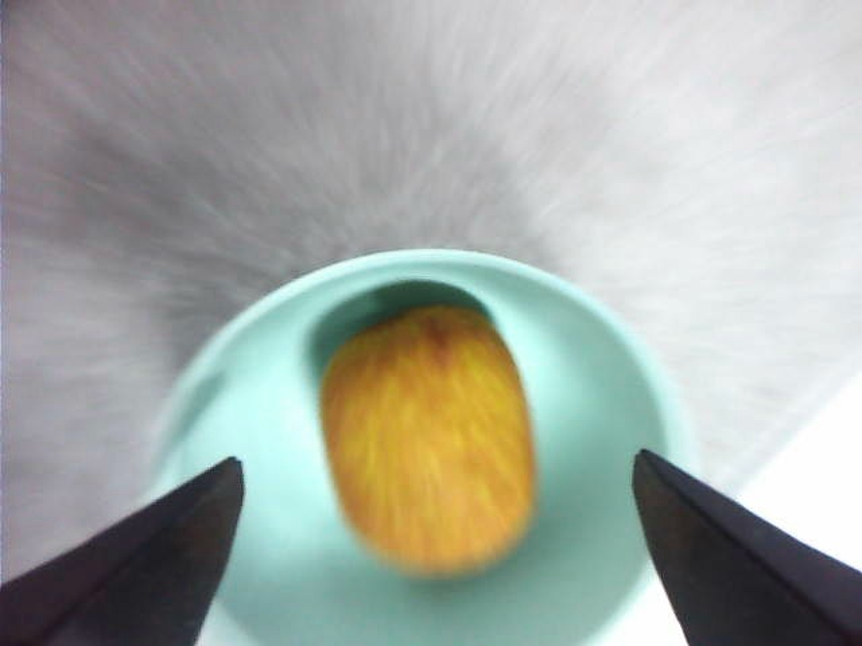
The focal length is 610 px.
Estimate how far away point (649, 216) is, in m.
0.171
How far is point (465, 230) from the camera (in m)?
0.170
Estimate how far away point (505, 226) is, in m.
0.170
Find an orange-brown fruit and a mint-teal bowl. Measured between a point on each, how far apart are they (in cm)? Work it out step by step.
Orange-brown fruit: pixel (430, 438), depth ≈ 14.2 cm
Mint-teal bowl: pixel (593, 517), depth ≈ 19.6 cm
Difference in the image plane ≈ 6.2 cm
Depth difference = 19.6 - 14.2 = 5.4 cm
Total distance = sqrt(difference in the image plane^2 + depth difference^2) = sqrt(6.2^2 + 5.4^2) = 8.2 cm
